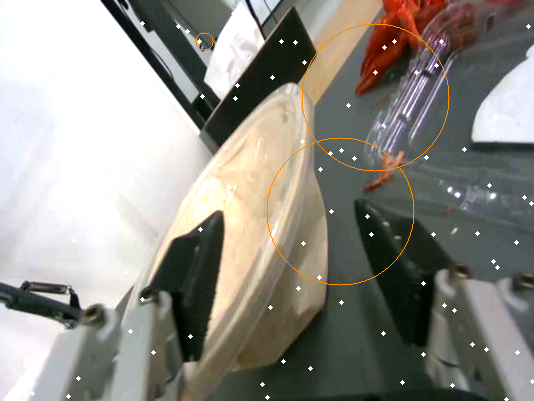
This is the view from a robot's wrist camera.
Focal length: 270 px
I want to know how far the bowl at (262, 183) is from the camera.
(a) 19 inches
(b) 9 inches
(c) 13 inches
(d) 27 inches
(b) 9 inches

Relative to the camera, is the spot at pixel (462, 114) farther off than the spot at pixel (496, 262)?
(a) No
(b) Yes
(b) Yes

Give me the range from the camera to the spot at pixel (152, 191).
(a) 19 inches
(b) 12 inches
(a) 19 inches

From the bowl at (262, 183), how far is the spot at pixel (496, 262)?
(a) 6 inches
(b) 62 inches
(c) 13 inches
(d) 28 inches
(a) 6 inches

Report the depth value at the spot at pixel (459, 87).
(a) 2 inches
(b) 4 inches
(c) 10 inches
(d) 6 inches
(d) 6 inches

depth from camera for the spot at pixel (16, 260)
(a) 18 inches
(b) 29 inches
(a) 18 inches

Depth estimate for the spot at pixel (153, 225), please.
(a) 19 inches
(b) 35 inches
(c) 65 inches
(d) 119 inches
(a) 19 inches

